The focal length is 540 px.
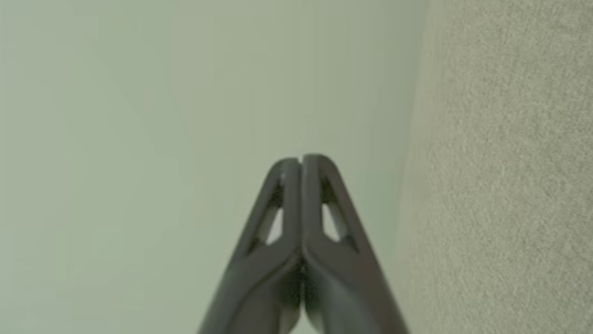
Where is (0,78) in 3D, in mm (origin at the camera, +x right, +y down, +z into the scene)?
(-424, -127, 755)

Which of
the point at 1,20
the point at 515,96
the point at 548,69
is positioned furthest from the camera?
the point at 1,20

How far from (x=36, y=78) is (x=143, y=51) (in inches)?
6.38

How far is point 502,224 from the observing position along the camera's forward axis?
277 millimetres

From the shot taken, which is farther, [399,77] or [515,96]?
[399,77]

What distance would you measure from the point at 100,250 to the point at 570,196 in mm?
863

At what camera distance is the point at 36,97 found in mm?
776

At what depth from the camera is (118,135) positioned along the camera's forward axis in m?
0.820

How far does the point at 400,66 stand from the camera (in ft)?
2.587

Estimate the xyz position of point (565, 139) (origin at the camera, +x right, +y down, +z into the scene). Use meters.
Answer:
(0.108, -0.011, 0.217)

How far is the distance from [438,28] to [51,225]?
0.763 metres

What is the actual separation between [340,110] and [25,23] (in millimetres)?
463

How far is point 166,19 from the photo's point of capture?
0.727 meters

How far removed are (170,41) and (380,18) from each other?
29.6 cm

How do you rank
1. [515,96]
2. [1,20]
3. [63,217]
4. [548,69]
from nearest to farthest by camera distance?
[548,69] → [515,96] → [1,20] → [63,217]

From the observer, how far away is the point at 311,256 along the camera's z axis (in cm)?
8.1

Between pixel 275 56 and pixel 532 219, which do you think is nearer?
pixel 532 219

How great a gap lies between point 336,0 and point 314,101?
0.158 meters

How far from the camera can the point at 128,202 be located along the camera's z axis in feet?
2.918

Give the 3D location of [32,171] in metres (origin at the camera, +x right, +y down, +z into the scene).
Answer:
(-0.416, 0.007, 0.845)

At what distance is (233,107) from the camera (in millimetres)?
808

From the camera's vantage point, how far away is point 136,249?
94.7 cm

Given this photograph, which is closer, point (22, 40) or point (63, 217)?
point (22, 40)
